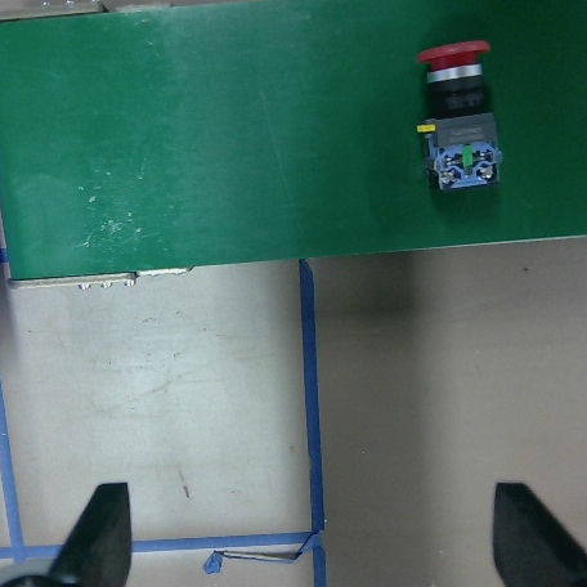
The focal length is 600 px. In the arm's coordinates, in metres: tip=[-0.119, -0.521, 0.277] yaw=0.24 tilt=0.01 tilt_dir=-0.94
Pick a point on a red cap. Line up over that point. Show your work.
Red cap: at (461, 53)
Going straight down, the gripper lands at: (289, 310)
Error right in the image: about 0.097 m
Error up in the image: about 0.160 m
Image right, in the arm's axes = (cos(yaw), sin(yaw)) = (cos(0.24), sin(0.24)) = (0.971, 0.238)
Image up, in the arm's axes = (-sin(yaw), cos(yaw)) = (-0.238, 0.971)
Move = error right * image right + error up * image up = 0.097 * (0.971, 0.238) + 0.160 * (-0.238, 0.971) = (0.056, 0.178) m
Goal = tip + move = (-0.119, -0.521) + (0.056, 0.178) = (-0.063, -0.343) m
Length of the move = sqrt(0.056^2 + 0.178^2) = 0.187 m
Lined up to begin with (within 0.02 m)? 0.187 >= 0.02, so no
